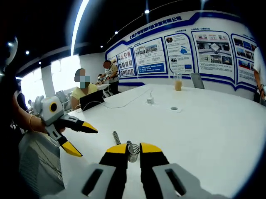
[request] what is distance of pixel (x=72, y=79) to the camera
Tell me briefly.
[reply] Pixel (x=72, y=79) sits about 3.61 meters away.
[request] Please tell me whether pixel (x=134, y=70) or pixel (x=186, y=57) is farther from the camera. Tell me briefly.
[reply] It would be pixel (x=134, y=70).
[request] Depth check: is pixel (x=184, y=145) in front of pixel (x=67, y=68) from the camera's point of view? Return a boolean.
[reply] true
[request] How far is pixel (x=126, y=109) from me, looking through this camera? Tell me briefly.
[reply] I'd estimate 0.55 meters.
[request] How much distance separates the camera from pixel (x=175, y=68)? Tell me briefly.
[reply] Roughly 1.90 meters from the viewpoint.
